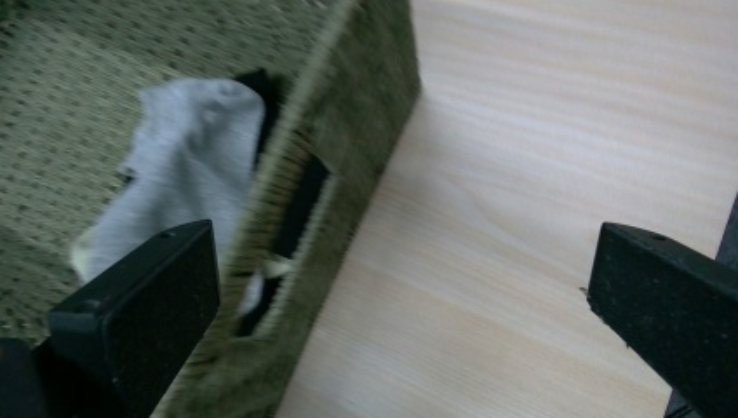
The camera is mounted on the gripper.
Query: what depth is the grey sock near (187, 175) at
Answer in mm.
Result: Its depth is about 209 mm.
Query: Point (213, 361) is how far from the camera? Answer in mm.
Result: I'd say 132 mm.
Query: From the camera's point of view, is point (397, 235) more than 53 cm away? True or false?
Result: false
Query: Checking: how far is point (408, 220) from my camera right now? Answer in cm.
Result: I'd estimate 23.1 cm.
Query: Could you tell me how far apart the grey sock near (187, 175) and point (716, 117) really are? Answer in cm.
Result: About 29.0 cm, straight-line.
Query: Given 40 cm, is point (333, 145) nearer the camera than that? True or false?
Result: true
